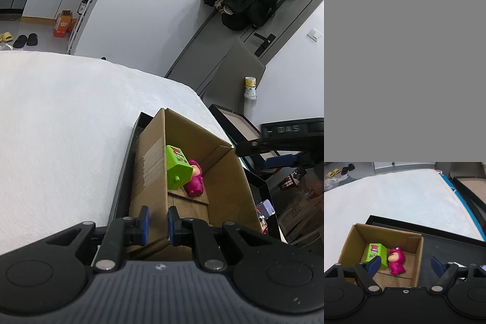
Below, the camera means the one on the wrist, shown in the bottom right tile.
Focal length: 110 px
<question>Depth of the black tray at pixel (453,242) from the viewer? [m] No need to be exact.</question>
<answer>about 0.30 metres</answer>
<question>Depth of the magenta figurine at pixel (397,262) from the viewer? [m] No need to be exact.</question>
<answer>about 0.23 metres</answer>
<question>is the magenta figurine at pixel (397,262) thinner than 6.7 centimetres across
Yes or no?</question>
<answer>yes</answer>
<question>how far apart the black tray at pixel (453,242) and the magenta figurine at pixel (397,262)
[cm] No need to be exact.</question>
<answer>about 18 centimetres</answer>
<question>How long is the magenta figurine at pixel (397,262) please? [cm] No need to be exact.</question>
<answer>about 6 centimetres</answer>
